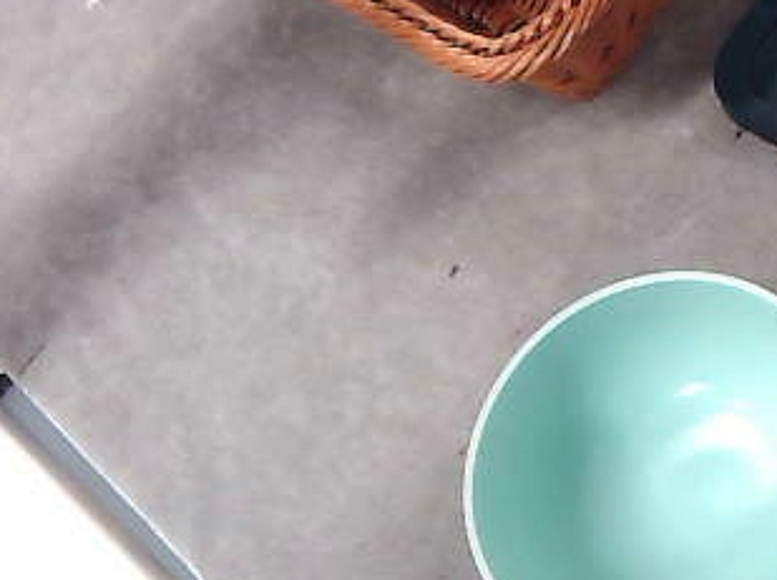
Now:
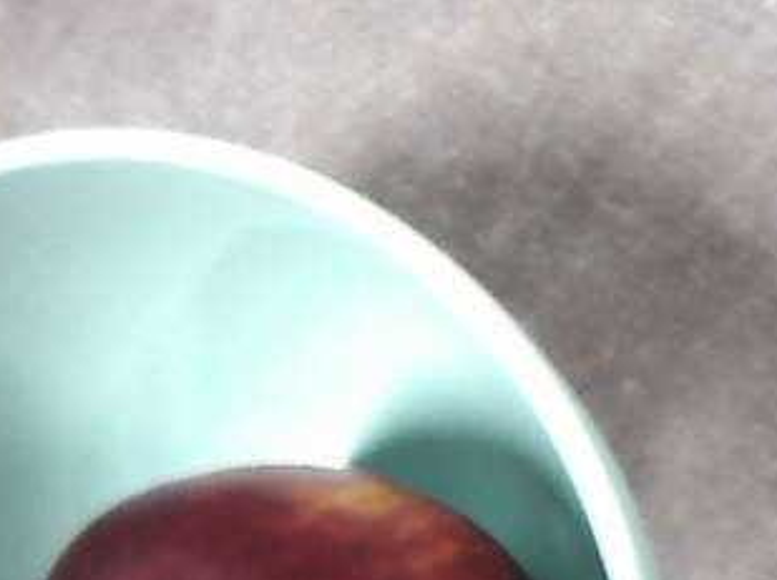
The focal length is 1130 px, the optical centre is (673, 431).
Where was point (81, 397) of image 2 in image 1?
[610, 402]
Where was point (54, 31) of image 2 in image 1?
[586, 280]
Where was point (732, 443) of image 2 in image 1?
out of view
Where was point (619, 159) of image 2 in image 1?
out of view
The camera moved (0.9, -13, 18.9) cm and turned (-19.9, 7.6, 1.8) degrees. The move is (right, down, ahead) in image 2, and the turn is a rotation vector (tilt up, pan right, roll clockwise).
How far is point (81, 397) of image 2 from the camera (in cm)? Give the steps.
In image 1: (610, 402)
Lens distortion: small
Corrected for the turn = (610, 402) rotated by (19.9, -7.6, -1.8) degrees = (438, -11)
Disparity in y = -11 - 397 = -408 px
Pixels from centre = -11 - 431 = -442 px
Depth = (focal length * move down - pixels from centre * move ahead) / disparity = (1130 * (-13) - (-442) * 18.9) / (-408) = (-14690 - (-8353.8)) / (-408) = -6336.2 / (-408) = 15.5 cm
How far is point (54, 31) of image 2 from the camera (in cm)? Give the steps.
In image 1: (586, 280)
Lens distortion: small
Corrected for the turn = (586, 280) rotated by (19.9, -7.6, -1.8) degrees = (399, -160)
Disparity in x = 399 - 54 = 345 px
Pixels from centre = 399 - 673 = -274 px
Depth = (focal length * move right - pixels from centre * move ahead) / disparity = (1130 * 0.9 - (-274) * 18.9) / 345 = (1017 - (-5178.6)) / 345 = 6195.6 / 345 = 18.0 cm
